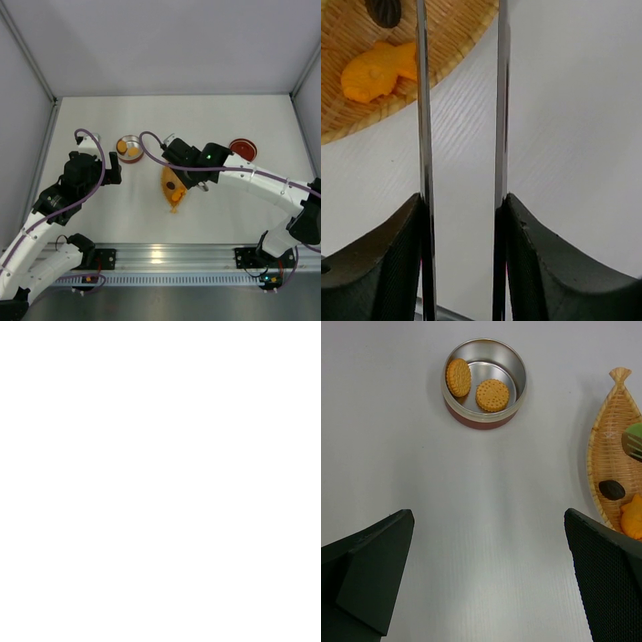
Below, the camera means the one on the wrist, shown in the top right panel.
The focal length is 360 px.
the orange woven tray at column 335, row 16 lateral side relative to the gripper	Left.
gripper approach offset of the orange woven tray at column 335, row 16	14.5 cm.
